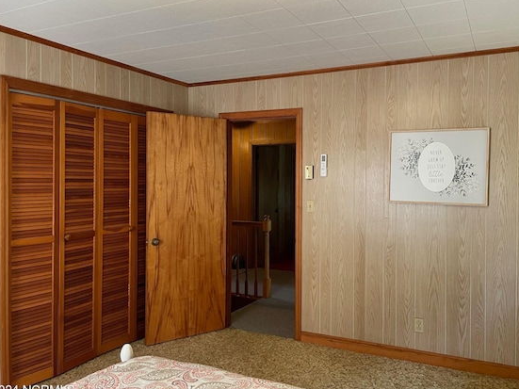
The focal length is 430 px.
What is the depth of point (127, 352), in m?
2.159
